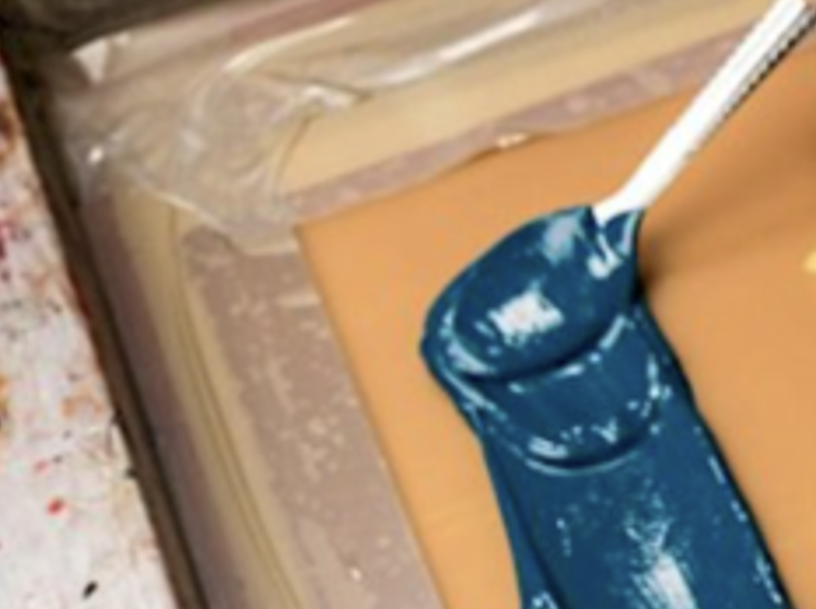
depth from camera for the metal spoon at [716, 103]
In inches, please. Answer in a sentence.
Its depth is about 29.1in.
